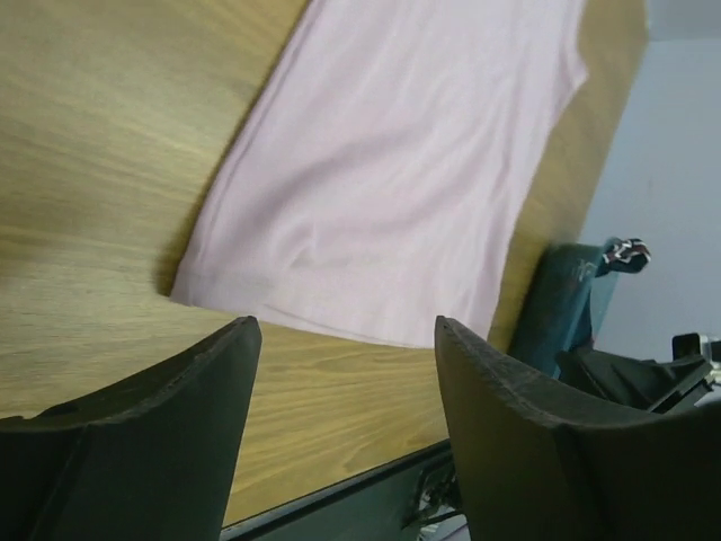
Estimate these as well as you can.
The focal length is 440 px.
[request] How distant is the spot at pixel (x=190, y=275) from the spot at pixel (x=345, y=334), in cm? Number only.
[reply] 13.6
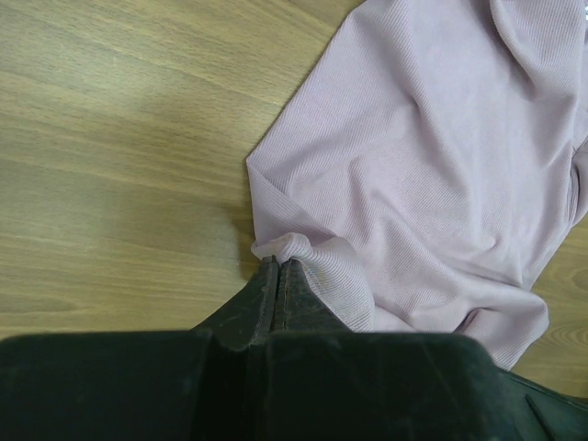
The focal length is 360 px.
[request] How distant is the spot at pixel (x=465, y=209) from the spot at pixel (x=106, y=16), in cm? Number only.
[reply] 25.7
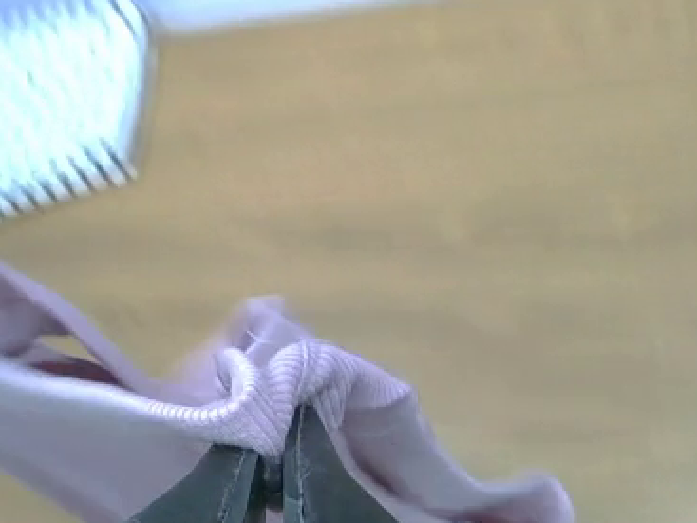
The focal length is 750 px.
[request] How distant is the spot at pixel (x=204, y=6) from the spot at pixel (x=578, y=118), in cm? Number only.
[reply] 38.0
